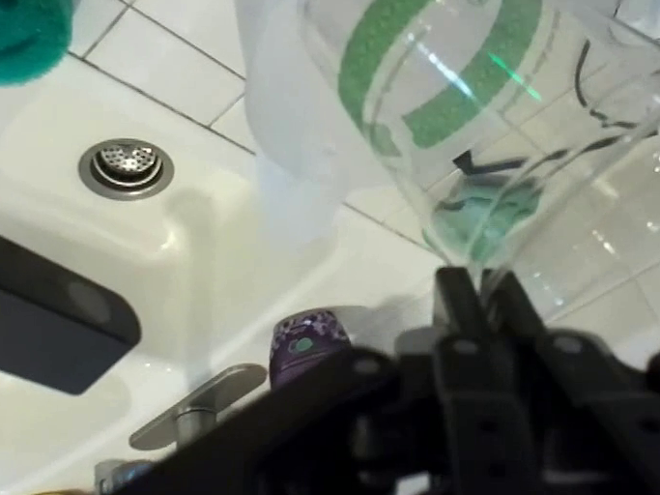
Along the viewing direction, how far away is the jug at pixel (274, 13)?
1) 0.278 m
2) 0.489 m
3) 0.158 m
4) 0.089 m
1
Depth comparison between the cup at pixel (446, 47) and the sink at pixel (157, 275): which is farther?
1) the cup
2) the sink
2
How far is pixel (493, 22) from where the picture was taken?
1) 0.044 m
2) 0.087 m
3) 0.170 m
3
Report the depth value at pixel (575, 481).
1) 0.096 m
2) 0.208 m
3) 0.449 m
1
